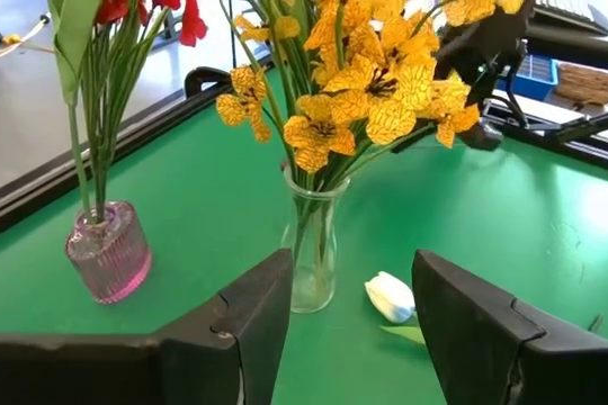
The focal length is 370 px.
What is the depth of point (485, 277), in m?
0.393
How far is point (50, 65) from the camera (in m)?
2.573
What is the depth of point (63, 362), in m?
0.037
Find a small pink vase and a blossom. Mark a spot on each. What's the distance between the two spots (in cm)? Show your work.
Small pink vase: at (107, 248), depth ≈ 29.7 cm
Blossom: at (239, 107), depth ≈ 18.0 cm
Difference in the image plane ≈ 15.6 cm
Depth difference = 29.7 - 18.0 = 11.7 cm
Straight-line distance = √(difference in the image plane² + depth difference²) = √(15.6² + 11.7²) = 19.5 cm
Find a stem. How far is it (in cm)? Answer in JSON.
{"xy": [72, 106], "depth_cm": 25.3}
